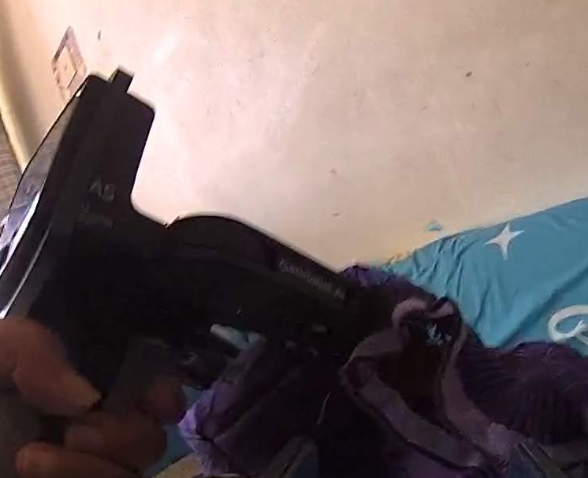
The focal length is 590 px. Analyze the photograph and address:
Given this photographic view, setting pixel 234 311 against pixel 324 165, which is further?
pixel 324 165

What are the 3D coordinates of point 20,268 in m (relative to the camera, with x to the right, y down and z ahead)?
(-0.097, 0.007, 0.192)

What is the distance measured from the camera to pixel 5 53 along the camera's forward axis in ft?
5.39

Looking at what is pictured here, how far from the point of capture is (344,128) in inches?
32.01

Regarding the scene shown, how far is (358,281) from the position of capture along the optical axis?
0.781 feet

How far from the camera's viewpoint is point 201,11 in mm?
954

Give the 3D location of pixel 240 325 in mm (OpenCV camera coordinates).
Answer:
(-21, 33, 230)

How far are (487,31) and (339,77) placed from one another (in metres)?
0.23

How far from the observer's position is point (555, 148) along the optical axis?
1.978 feet

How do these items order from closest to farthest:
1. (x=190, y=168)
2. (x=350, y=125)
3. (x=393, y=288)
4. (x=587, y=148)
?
(x=393, y=288)
(x=587, y=148)
(x=350, y=125)
(x=190, y=168)

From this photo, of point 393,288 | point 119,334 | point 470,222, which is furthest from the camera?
point 470,222

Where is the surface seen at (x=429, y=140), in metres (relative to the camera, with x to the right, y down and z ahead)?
(0.166, -0.126, 0.721)

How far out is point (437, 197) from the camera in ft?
2.42

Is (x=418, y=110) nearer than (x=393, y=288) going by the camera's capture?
No

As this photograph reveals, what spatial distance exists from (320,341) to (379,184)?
579 mm

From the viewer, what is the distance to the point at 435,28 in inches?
26.19

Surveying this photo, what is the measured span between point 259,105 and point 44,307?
76.6cm

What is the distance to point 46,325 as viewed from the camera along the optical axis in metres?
0.19

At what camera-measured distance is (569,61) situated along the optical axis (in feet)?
1.84

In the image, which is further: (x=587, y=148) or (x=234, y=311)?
(x=587, y=148)

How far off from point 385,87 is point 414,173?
0.390 ft

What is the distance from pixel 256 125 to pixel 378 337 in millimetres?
750

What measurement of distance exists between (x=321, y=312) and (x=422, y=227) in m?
0.57
